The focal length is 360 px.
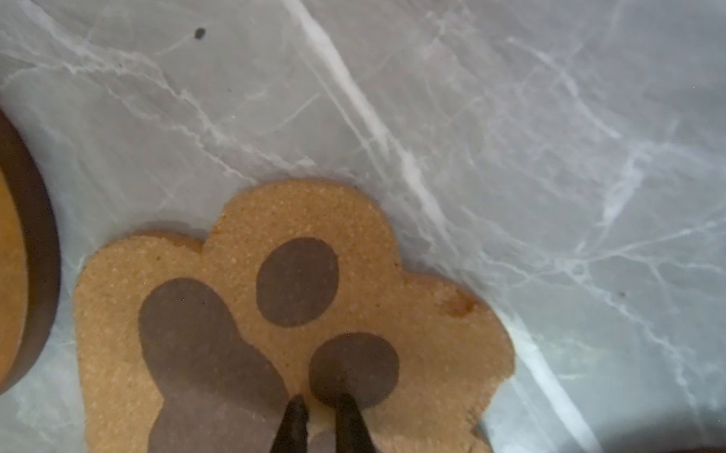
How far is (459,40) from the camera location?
8.9 cm

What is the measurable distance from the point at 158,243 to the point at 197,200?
15mm

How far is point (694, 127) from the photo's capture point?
0.091m

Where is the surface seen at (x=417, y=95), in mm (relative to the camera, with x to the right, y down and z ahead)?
(13, -30, 91)

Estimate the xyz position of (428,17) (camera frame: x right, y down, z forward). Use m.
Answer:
(0.015, -0.047, 0.088)

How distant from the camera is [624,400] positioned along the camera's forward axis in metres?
0.102

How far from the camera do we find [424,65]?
0.294 ft

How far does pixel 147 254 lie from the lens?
0.304 ft

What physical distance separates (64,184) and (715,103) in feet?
0.544

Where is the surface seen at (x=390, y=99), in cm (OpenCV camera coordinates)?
(0.6, -3.0, 9.1)

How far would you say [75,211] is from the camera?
0.098 m

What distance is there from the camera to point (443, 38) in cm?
8.8

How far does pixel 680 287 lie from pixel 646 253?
1.1cm

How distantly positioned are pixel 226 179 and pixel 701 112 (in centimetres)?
11.4

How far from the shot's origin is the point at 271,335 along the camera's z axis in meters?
0.096

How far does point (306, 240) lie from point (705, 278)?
9.5 cm

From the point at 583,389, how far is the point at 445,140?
69 millimetres

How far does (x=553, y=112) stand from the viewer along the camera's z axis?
0.091 meters
